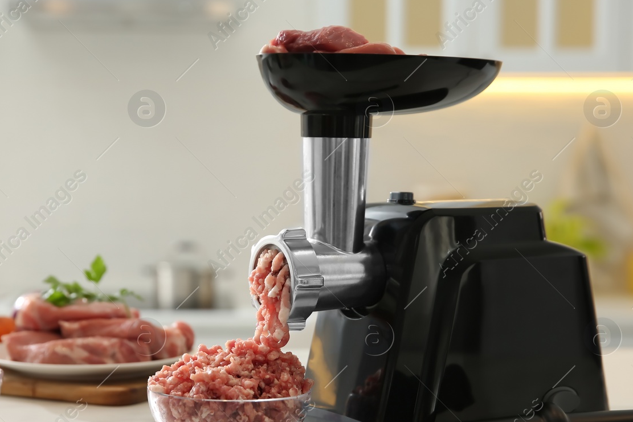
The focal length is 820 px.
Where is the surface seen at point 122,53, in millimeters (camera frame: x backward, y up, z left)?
(-2886, 563, 694)

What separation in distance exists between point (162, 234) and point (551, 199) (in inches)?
55.8

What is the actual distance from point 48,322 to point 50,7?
172 cm

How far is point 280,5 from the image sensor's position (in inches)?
116

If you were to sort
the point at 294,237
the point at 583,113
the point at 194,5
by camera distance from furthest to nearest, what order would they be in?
the point at 583,113 > the point at 194,5 > the point at 294,237

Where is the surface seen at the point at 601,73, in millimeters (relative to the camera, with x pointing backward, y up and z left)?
(-2730, 446, -924)

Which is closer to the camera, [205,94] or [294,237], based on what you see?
[294,237]

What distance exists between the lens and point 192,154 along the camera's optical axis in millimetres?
2931

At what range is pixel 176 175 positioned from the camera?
293 centimetres

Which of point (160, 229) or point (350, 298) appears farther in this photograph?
point (160, 229)

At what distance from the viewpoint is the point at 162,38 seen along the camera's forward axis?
2.90 metres

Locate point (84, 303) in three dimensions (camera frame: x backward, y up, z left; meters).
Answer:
(-1.15, -0.13, 0.33)

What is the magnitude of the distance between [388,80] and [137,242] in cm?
224

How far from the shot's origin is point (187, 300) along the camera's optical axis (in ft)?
8.52

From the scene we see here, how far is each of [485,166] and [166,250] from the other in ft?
3.93

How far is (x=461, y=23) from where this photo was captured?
8.71 feet

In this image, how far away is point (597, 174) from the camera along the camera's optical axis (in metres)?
2.92

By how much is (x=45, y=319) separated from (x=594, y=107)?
2.40m

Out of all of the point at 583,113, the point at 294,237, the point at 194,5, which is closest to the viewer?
the point at 294,237

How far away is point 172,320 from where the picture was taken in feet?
7.94

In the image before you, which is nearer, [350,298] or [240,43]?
[350,298]

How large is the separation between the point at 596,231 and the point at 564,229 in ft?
0.57

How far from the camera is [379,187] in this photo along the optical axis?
2.97 m
